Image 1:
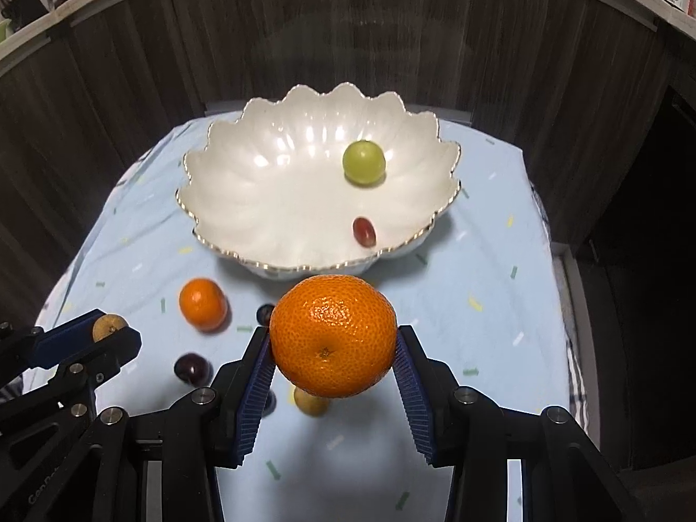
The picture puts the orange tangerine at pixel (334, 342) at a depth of 4.0 inches.
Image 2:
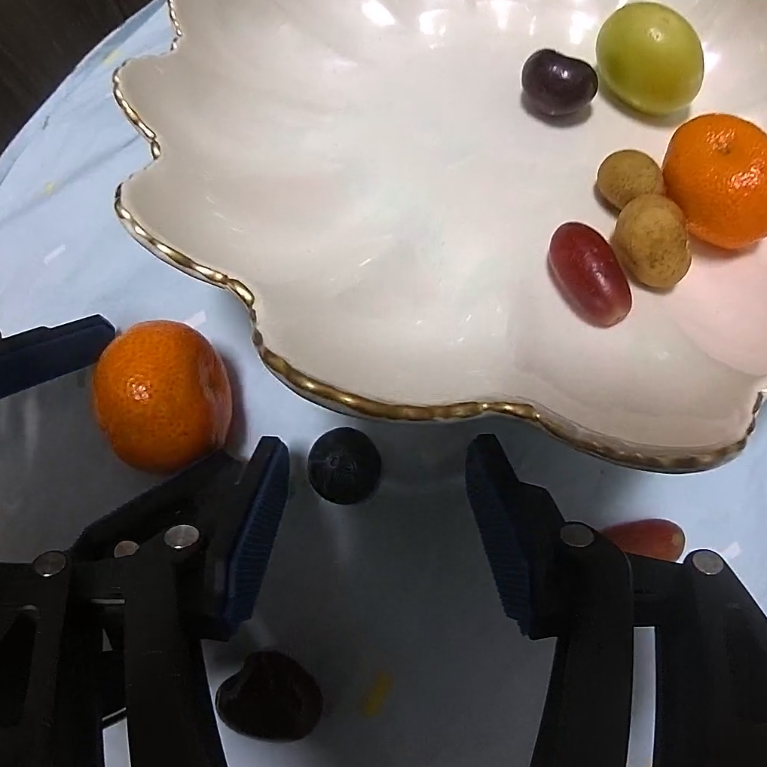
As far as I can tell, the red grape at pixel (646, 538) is 3.9 inches from the camera.
